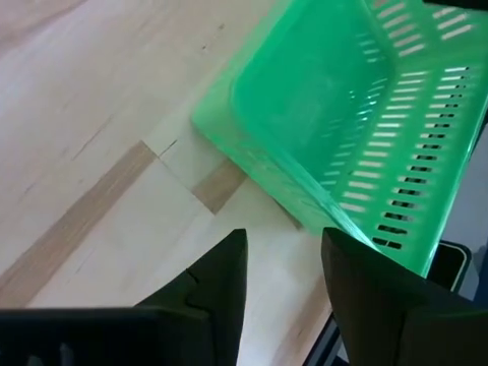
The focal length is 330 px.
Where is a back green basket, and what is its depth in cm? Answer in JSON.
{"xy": [343, 107], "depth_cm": 18.5}
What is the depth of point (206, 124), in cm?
13.0
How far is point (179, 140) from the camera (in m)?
0.13
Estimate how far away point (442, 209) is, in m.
0.15
